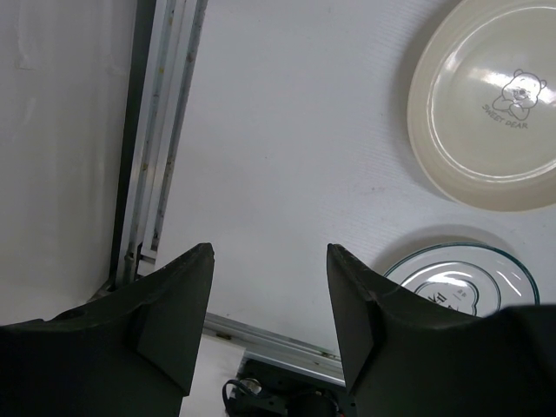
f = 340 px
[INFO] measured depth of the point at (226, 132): 12.9 inches
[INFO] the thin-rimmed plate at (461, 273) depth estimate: 14.0 inches
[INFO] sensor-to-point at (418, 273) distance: 14.2 inches
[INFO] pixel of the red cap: Not in the image
